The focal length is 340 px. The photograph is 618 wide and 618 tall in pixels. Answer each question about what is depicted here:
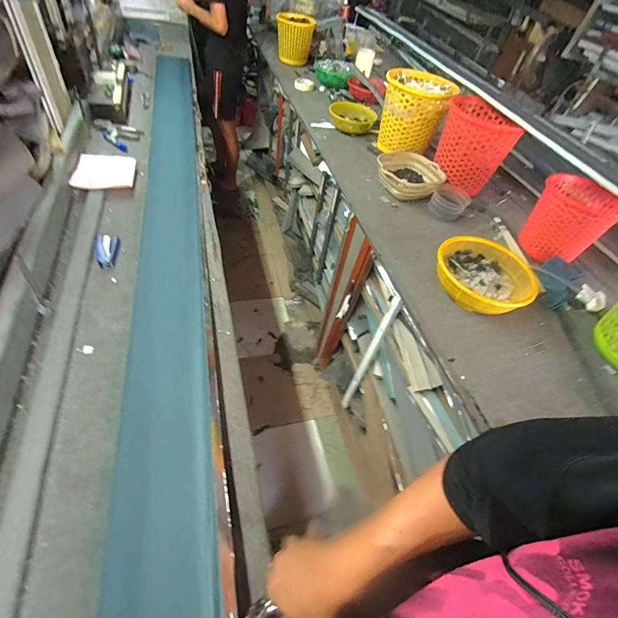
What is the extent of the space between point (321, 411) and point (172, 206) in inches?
44.98

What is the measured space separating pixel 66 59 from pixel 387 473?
1763 mm

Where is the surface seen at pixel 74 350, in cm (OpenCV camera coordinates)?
(-49.3, 8.6, 71.5)

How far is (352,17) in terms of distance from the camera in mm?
1923

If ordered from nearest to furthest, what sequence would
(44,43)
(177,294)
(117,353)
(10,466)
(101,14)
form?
(10,466)
(117,353)
(177,294)
(44,43)
(101,14)

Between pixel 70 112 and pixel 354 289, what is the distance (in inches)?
45.29

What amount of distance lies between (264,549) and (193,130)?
1456mm

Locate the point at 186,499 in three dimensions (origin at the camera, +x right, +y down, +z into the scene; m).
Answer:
(-0.195, 0.302, 0.539)

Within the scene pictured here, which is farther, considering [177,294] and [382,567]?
[177,294]

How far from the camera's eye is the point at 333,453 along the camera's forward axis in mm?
1540

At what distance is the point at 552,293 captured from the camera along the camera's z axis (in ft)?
2.86

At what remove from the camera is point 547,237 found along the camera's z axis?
3.067 feet

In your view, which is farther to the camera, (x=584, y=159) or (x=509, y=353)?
(x=584, y=159)

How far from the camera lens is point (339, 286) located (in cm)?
136.2

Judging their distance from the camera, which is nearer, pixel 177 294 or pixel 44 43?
pixel 177 294

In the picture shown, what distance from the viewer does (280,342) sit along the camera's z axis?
6.485 feet

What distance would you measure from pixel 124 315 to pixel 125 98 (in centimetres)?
111.0

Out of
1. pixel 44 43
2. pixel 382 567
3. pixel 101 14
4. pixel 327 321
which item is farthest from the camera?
pixel 101 14

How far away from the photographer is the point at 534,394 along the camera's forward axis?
0.69 meters

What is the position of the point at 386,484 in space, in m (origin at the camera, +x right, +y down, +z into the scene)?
(0.249, 0.562, 1.088)

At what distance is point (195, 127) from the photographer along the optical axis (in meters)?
1.42

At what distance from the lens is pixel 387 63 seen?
6.256 feet

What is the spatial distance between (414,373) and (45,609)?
2.719 ft
